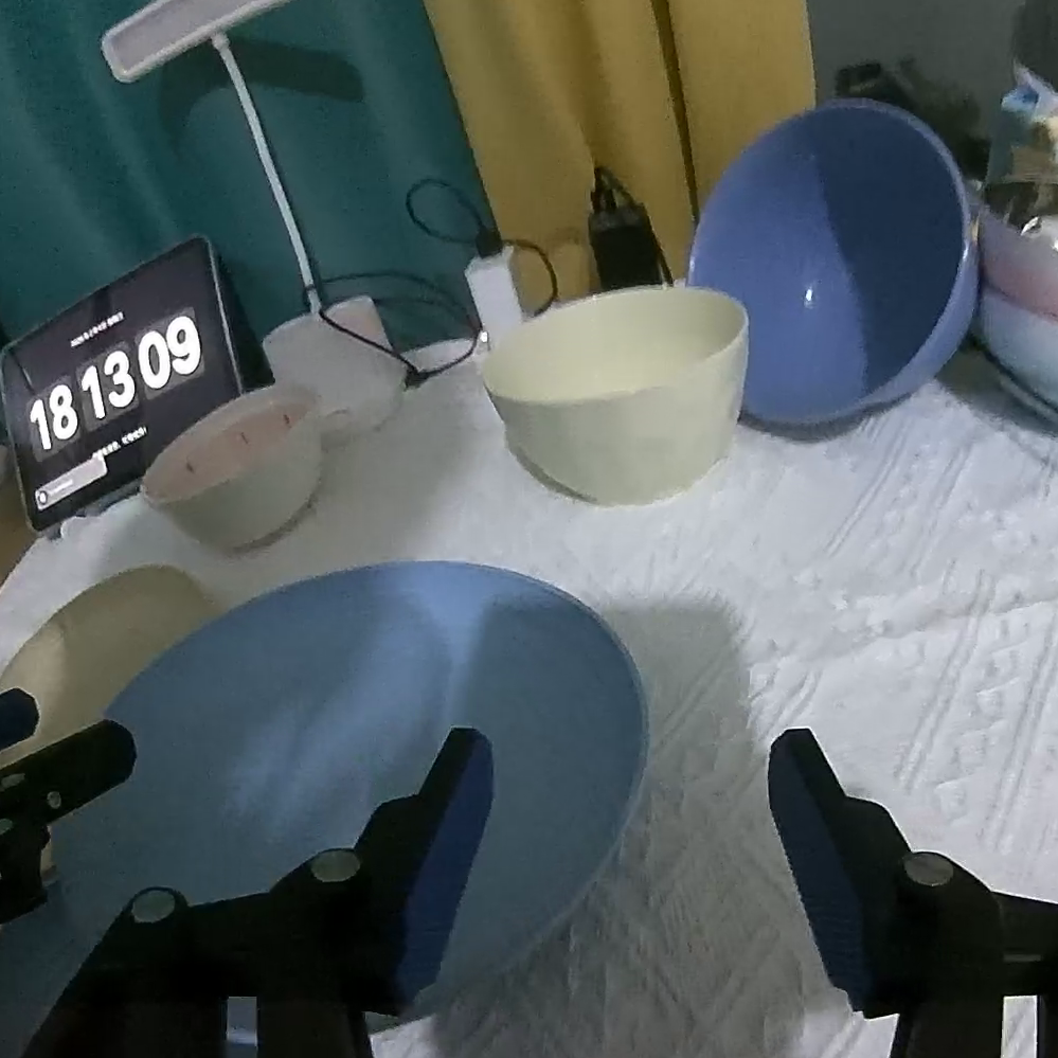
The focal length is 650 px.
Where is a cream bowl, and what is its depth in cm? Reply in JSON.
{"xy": [625, 397], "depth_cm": 23.0}
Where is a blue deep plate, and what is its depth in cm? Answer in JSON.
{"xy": [358, 723], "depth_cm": 21.6}
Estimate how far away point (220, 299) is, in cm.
40.3
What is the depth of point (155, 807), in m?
0.175
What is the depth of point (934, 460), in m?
0.267
